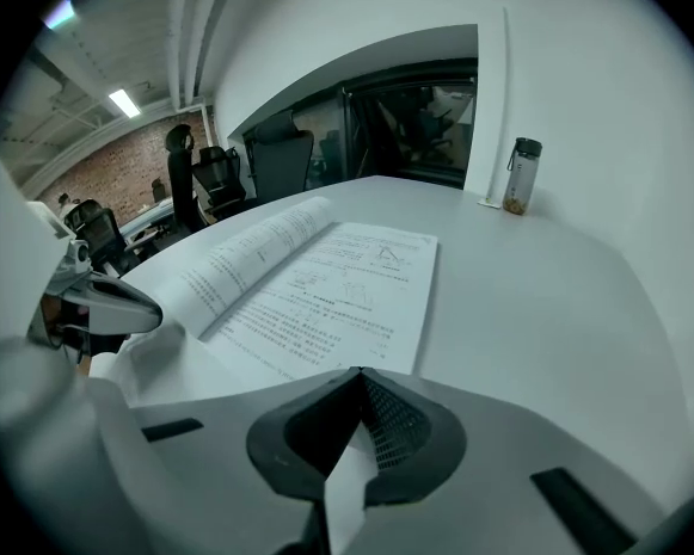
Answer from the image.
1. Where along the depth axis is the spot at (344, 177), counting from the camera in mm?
1298 millimetres
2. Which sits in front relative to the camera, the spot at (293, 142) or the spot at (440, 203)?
the spot at (440, 203)
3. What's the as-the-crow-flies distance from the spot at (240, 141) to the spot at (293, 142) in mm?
2442 millimetres
